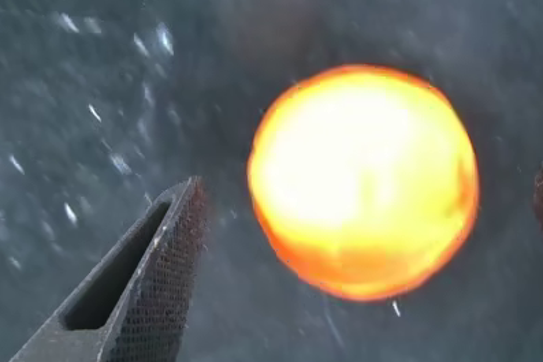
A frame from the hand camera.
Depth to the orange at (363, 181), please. 11.0 centimeters
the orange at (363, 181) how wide 6.2 centimeters
